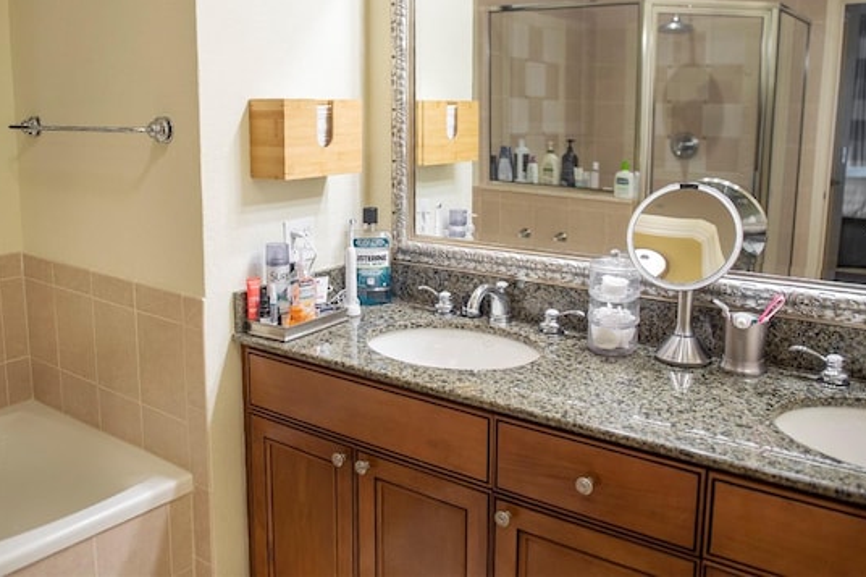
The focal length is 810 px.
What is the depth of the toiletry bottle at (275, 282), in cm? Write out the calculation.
Edges: (277, 242), (277, 323)
Actual size ≈ 19.7 cm
Size in pixels = 323 − 242 = 81 px
Distance from the camera = focal length × actual size ÷ size in pixels = 810 × 19.7 ÷ 81 = 197.0 cm
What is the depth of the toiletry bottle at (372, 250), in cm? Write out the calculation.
Edges: (368, 206), (377, 304)
Actual size ≈ 26.5 cm
Size in pixels = √((377 − 368)² + (304 − 206)²) = 98 px
Distance from the camera = focal length × actual size ÷ size in pixels = 810 × 26.5 ÷ 98 = 219.0 cm
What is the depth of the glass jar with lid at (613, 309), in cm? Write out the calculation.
Edges: (616, 250), (612, 356)
Actual size ≈ 23.4 cm
Size in pixels = √((616 − 612)² + (356 − 250)²) = 106 px
Distance from the camera = focal length × actual size ÷ size in pixels = 810 × 23.4 ÷ 106 = 178.8 cm
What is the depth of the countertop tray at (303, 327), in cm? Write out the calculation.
Edges: (247, 333), (348, 317)
Actual size ≈ 24.7 cm
Size in pixels = √((348 − 247)² + (333 − 317)²) = 102 px
Distance from the camera = focal length × actual size ÷ size in pixels = 810 × 24.7 ÷ 102 = 196.1 cm
